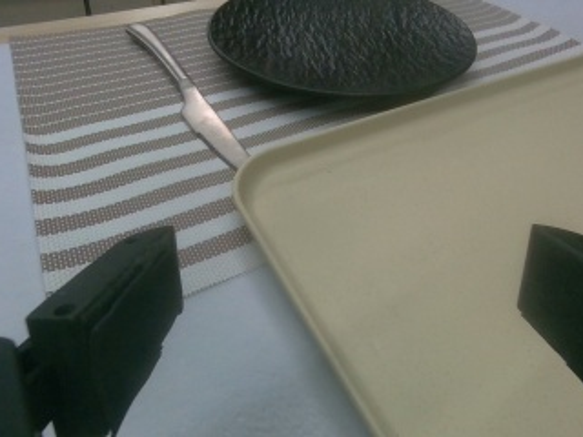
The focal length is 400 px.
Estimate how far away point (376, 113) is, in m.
0.265
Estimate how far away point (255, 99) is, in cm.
27.6
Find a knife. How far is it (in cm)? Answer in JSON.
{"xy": [201, 110], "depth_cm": 26.0}
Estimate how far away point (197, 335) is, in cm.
16.1
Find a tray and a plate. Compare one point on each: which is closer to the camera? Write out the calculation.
Tray: at (474, 182), depth ≈ 22.6 cm
Plate: at (339, 40), depth ≈ 32.7 cm
Compare the depths: 22.6 < 32.7
Closer to the camera: tray
